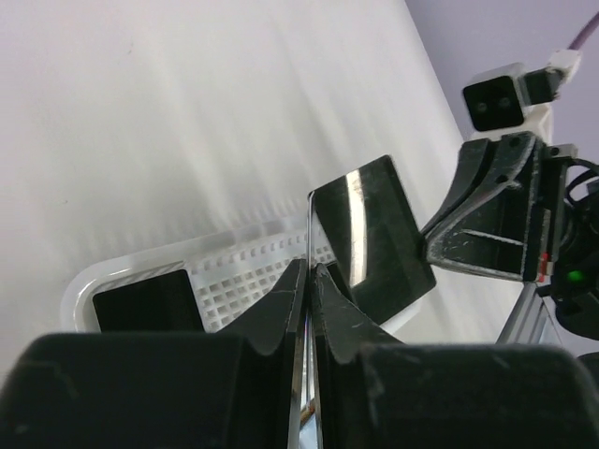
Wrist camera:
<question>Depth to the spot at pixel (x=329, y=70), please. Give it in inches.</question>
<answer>Maybe 16.3 inches.</answer>
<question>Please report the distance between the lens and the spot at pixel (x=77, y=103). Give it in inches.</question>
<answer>I'd say 8.3 inches.</answer>
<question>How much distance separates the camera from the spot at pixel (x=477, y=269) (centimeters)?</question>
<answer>Depth: 22.4 centimeters.</answer>
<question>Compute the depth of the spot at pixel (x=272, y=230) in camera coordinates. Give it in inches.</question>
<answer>Looks like 11.3 inches.</answer>
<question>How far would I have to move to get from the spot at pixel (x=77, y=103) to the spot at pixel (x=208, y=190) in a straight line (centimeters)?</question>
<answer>It comes to 9.2 centimeters.</answer>
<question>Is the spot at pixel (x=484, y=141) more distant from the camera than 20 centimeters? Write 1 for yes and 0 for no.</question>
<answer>1</answer>
